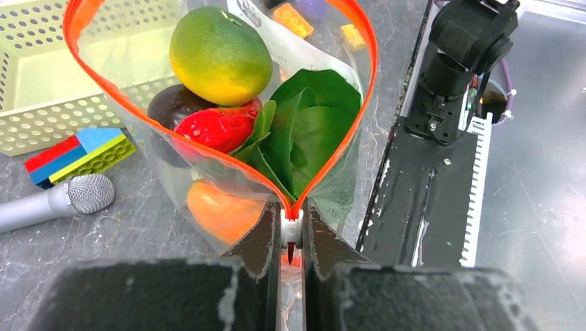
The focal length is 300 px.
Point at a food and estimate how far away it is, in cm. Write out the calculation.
Position in the image: (218, 51)
Edge pixels: (175, 29), (266, 86)
Span in pixels = sqrt((266 - 175)^2 + (86 - 29)^2) = 107 px
Physical span ≈ 6.9 cm
Depth = focal length * physical span / span in pixels = 300 * 6.9 / 107 = 19.3 cm
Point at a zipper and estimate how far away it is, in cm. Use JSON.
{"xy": [72, 36], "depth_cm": 14.8}
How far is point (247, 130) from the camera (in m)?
0.173
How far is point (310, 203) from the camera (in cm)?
13.2
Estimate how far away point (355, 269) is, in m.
0.033
